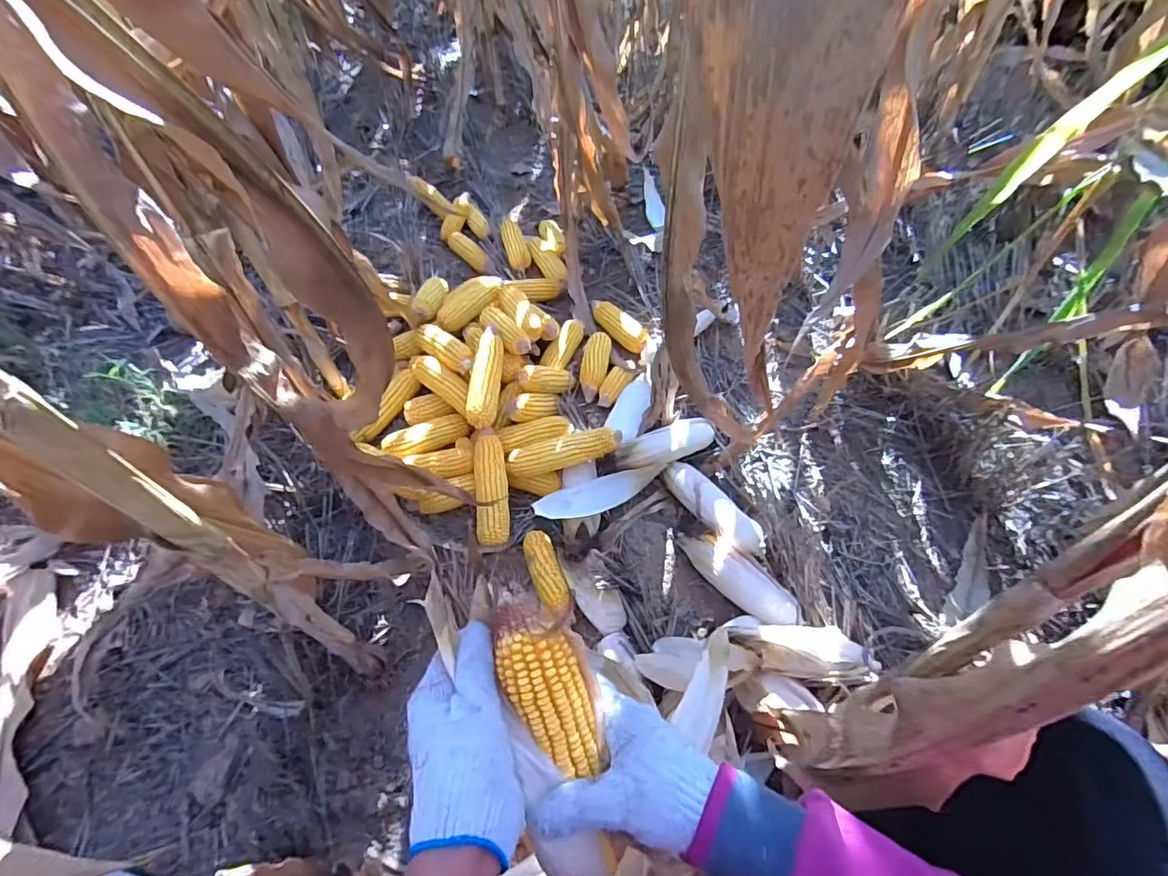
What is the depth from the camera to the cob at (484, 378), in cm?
98.2
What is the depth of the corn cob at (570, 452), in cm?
94.1
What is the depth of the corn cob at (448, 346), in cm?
103.5
